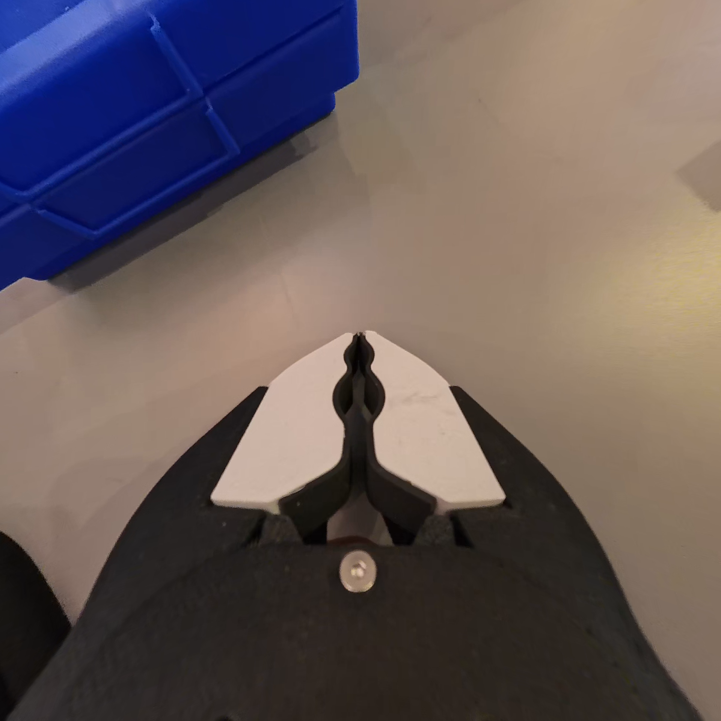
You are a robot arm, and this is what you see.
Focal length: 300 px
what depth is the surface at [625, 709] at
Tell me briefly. Around 1.4 in.
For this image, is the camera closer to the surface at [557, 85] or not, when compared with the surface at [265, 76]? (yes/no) No
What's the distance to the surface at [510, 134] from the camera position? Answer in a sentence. The surface at [510, 134] sits about 5.9 in away.
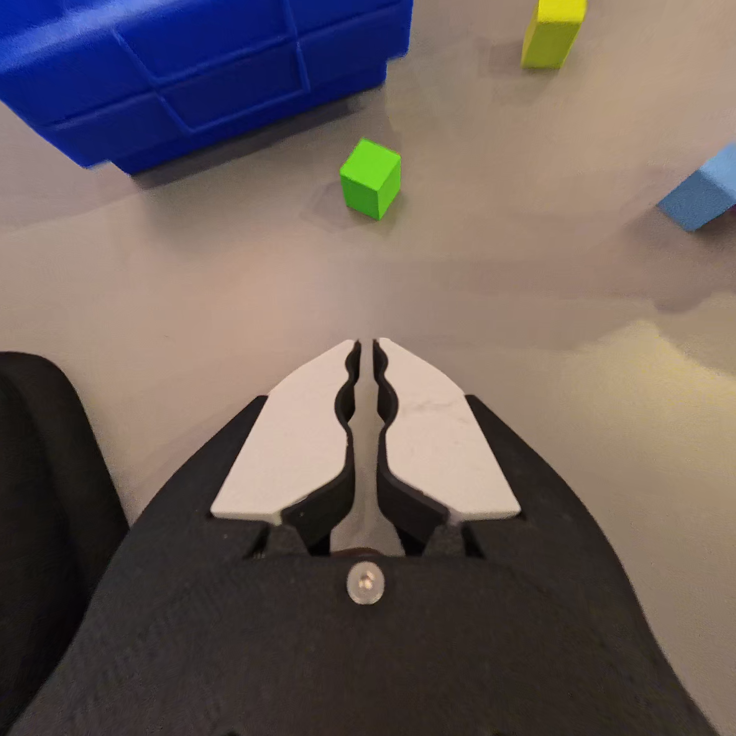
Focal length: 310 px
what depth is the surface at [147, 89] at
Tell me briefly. Around 6.1 in.
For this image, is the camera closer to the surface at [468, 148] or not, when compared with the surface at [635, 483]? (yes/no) No
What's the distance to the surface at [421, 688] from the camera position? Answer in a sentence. The surface at [421, 688] sits about 1.5 in away.
